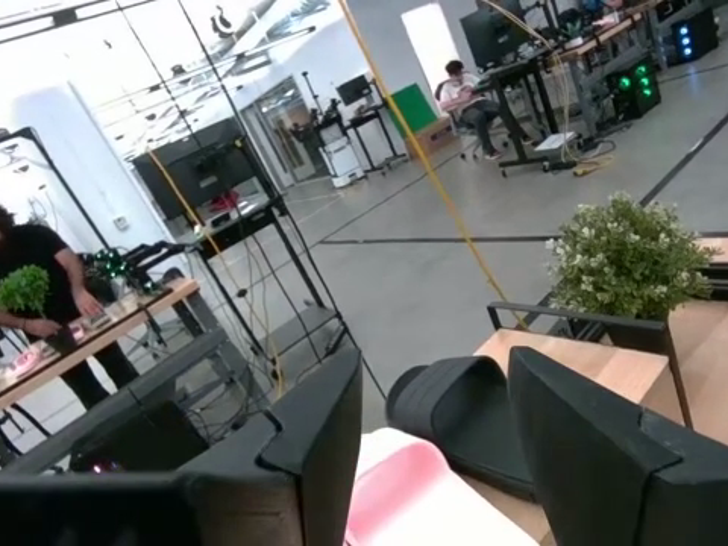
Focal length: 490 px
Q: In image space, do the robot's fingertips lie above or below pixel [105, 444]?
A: above
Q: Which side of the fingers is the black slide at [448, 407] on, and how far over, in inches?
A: 1.7 in right
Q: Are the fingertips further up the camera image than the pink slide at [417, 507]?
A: yes
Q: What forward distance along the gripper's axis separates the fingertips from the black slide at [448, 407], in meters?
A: ~0.263 m
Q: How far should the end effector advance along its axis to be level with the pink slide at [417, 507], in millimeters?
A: ~189 mm
